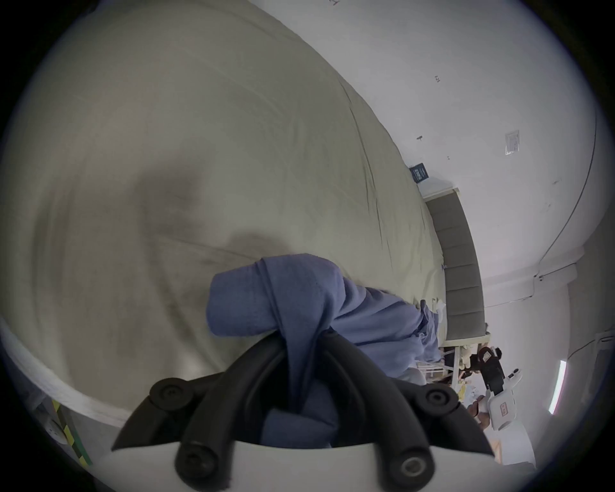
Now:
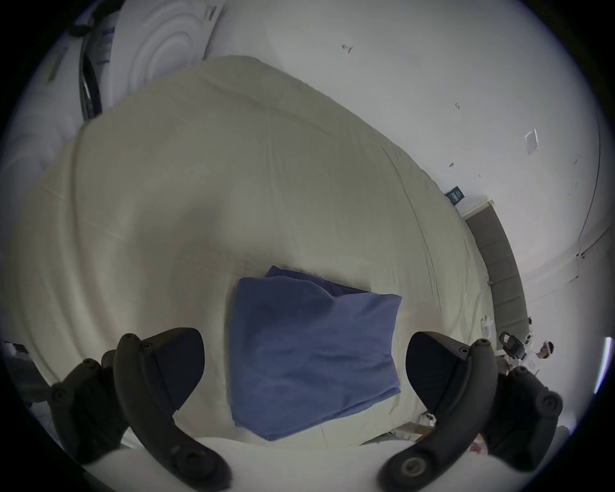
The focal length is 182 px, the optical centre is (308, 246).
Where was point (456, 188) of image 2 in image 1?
[421, 165]
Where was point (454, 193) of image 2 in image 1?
[418, 170]
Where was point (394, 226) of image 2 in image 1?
[320, 109]
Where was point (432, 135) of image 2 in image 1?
[404, 100]
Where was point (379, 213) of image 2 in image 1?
[301, 89]
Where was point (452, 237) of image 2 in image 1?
[407, 193]
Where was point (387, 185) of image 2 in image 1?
[328, 91]
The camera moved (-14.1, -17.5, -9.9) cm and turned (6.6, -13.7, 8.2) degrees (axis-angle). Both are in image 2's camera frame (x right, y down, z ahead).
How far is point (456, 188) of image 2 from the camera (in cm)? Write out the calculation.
Match in image 1: (421, 165)
Lens distortion: too large to triangulate
Depth by eye ≈ 105.3 cm
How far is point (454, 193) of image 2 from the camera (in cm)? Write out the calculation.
Match in image 1: (418, 170)
Lens distortion: too large to triangulate
Depth by eye ≈ 109.4 cm
